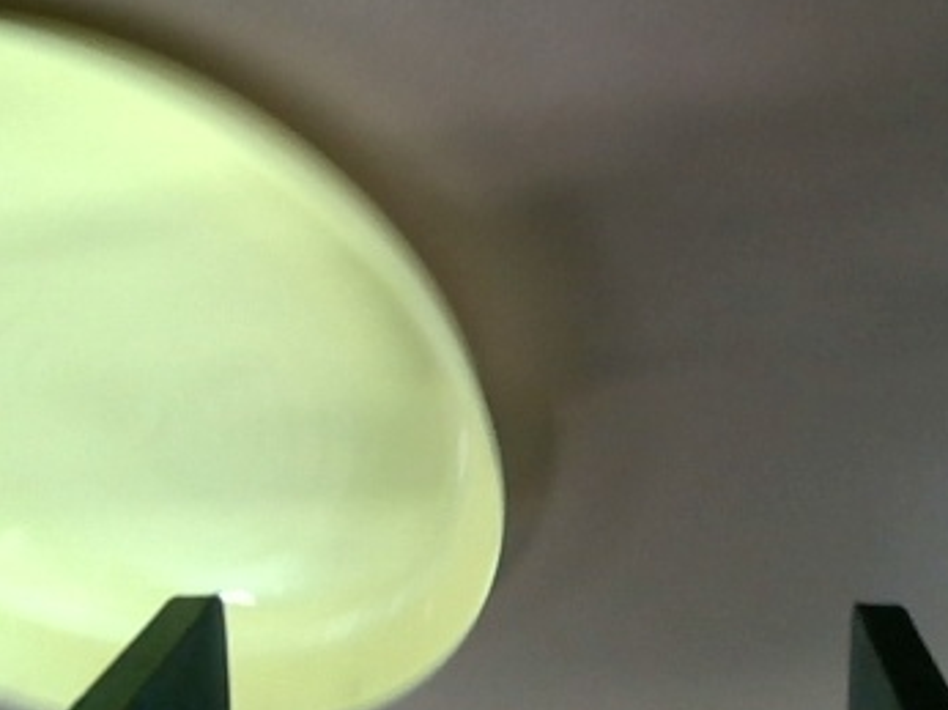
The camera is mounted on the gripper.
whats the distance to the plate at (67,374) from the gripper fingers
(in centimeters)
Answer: ~12.5 centimeters
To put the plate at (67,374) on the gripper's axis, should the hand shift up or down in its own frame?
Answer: up
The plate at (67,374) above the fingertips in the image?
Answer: yes
